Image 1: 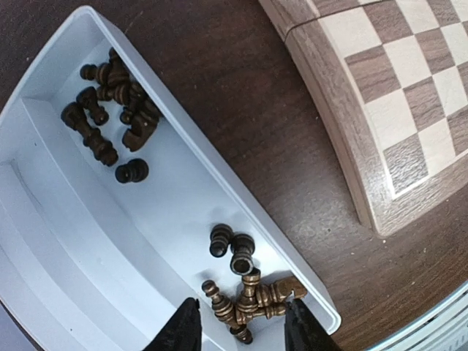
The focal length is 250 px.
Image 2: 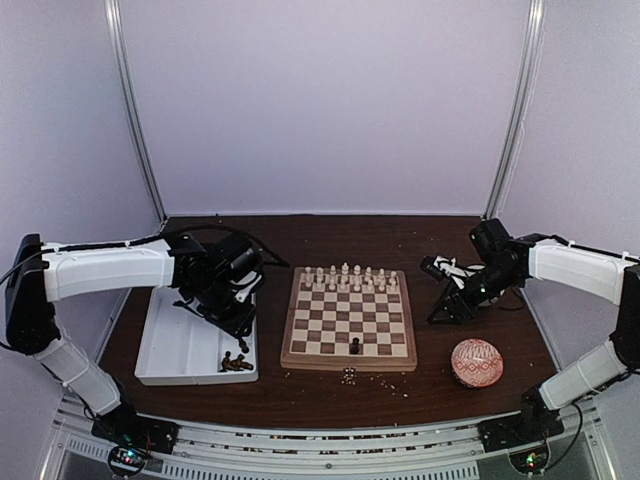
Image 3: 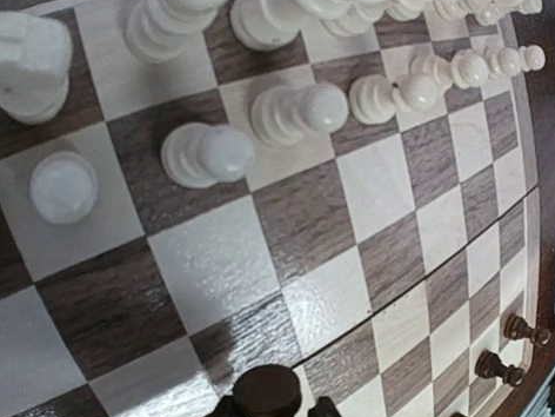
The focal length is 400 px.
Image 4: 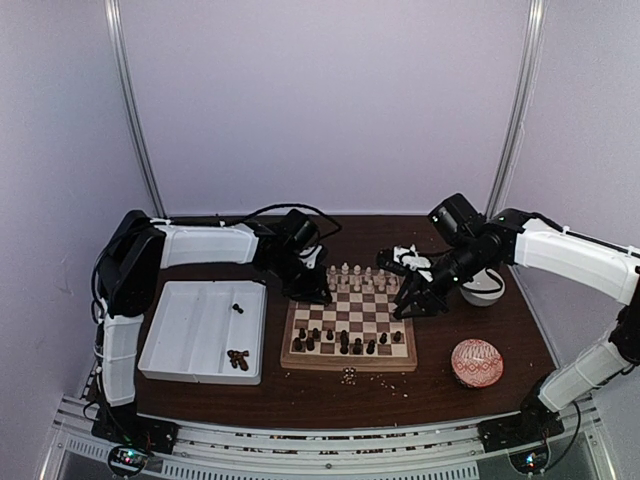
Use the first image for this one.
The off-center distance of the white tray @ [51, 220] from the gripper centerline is 17 centimeters to the left.
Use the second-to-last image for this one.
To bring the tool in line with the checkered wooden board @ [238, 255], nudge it left.
